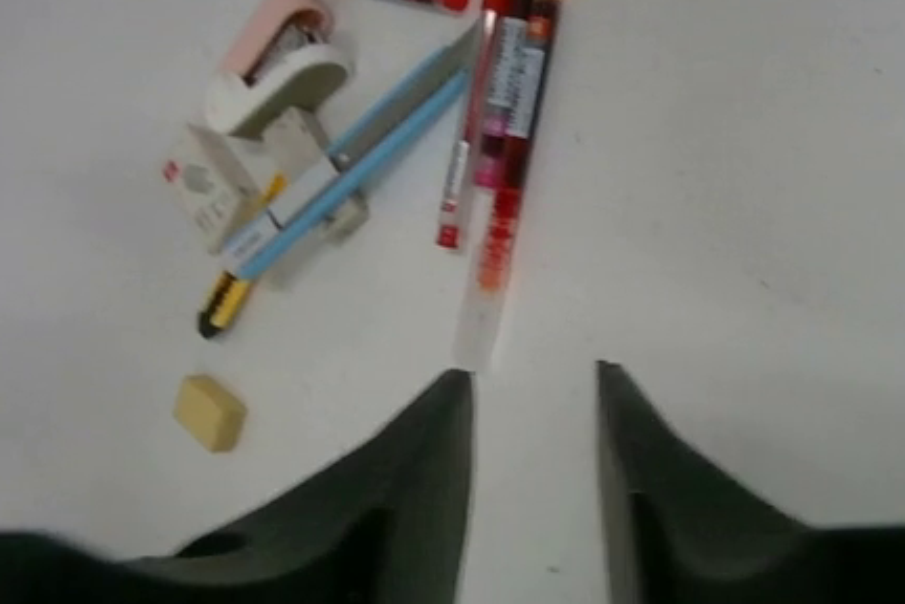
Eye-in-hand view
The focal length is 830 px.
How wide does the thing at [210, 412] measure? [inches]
Approximately 1.0 in
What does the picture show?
An open dark gripper is over a white surface with a pink and white stapler, pens, a blue-handled utility knife, small boxes and a tan block.
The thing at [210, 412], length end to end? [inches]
Approximately 1.5 in
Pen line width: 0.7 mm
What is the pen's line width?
0.7 mm
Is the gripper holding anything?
No, its jaws are open and empty.
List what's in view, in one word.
Stationery
